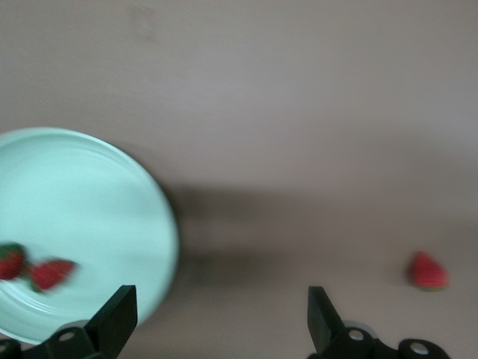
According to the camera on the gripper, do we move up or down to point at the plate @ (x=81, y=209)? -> up
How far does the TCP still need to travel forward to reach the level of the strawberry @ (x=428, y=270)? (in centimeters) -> 12.4 cm
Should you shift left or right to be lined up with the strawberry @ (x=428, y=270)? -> right
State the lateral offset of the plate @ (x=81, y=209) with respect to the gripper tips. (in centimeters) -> left: 14.1 cm
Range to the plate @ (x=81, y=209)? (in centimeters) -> 27.2 cm
